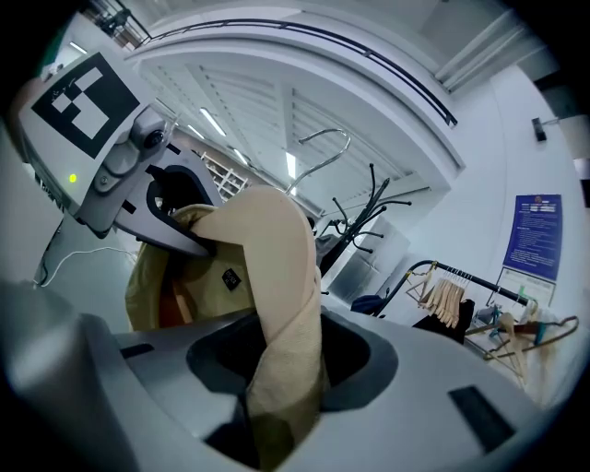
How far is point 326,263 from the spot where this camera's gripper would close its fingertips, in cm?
58.6

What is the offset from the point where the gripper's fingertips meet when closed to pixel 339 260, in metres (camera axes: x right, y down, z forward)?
(0.355, 0.124, 0.941)

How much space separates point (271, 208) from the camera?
9.9cm

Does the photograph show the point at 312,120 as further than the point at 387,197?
No

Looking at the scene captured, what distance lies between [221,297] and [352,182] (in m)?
2.89

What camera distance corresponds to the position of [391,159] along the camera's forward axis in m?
1.33

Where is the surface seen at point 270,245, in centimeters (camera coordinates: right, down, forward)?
(-1.7, 0.5, 9.2)

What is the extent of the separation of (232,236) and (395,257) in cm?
112.2

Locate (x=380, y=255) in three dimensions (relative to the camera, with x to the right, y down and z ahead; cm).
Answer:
(60.7, 12.9, 89.5)

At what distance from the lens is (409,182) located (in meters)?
1.31

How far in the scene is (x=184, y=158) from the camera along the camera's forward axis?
0.331 feet

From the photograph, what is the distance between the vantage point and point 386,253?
892 mm

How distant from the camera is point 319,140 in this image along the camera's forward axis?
76.02 inches

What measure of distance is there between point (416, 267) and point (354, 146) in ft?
5.58

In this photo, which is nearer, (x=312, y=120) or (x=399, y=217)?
(x=399, y=217)

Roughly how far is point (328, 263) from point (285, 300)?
0.62 metres

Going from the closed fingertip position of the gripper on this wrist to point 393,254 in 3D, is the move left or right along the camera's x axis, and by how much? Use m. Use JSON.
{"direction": "right", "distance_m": 0.726}

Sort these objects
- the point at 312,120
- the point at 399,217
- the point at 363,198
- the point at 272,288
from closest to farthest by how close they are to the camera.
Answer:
the point at 272,288
the point at 399,217
the point at 312,120
the point at 363,198

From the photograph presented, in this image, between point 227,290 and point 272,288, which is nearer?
point 272,288

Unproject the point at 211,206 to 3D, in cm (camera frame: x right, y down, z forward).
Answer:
(-8.3, -3.1, 12.5)

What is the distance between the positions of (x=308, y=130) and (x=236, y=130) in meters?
2.49

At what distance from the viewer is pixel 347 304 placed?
3.028 ft

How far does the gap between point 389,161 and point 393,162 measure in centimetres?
5.2

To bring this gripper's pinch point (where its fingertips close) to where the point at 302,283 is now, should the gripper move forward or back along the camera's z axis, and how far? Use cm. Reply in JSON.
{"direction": "back", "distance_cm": 2.8}

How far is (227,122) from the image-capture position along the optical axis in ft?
8.71

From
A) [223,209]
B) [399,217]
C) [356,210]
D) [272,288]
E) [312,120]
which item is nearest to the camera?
[272,288]

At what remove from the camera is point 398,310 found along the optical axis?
73.8 cm
